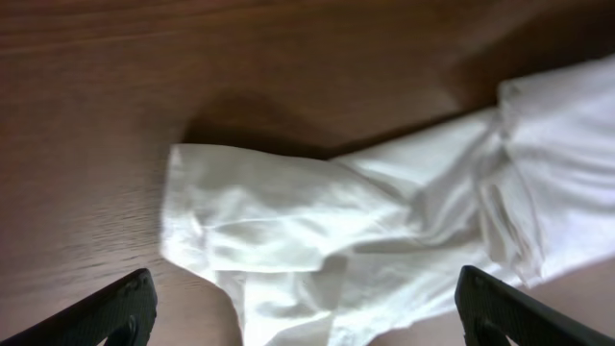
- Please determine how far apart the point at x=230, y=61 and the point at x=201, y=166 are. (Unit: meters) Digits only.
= 0.064
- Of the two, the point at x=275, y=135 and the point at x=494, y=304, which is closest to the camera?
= point at x=494, y=304
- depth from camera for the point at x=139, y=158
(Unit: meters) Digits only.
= 0.200
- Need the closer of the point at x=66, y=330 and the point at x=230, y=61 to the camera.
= point at x=66, y=330
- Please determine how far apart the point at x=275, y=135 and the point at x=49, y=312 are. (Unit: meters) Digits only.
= 0.237
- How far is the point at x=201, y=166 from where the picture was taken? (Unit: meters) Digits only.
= 0.187
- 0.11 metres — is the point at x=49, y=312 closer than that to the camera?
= No
